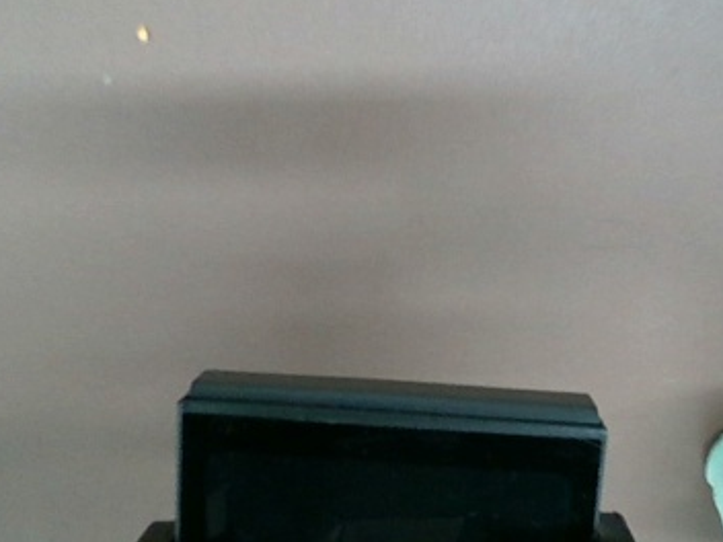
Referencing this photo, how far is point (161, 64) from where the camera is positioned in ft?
1.022

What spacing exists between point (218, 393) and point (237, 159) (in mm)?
181

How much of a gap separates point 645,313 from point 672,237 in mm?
33

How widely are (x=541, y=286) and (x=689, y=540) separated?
13.4 centimetres

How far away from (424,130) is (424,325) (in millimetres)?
79

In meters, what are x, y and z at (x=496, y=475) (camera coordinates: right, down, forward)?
(0.025, 0.037, 0.144)

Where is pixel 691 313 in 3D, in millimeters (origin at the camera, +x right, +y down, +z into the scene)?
(132, 17, 306)

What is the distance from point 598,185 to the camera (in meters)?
0.298

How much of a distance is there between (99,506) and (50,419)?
0.046 meters

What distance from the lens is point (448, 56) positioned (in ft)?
0.963

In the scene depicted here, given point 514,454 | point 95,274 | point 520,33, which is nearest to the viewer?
point 514,454

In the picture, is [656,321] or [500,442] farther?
[656,321]

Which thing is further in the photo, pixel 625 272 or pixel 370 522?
pixel 625 272

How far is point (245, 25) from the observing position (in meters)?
0.302

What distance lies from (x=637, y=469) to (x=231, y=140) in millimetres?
216

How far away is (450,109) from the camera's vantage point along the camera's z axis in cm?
29.9

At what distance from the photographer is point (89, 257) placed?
0.339m

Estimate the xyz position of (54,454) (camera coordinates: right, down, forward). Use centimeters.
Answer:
(-13.6, 8.2, 36.9)

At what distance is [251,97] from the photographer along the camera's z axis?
310 mm

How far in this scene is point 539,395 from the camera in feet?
0.498

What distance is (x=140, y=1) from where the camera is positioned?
30.6 cm

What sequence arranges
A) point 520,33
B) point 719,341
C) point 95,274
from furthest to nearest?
point 95,274 → point 719,341 → point 520,33

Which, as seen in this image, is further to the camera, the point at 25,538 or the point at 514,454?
the point at 25,538
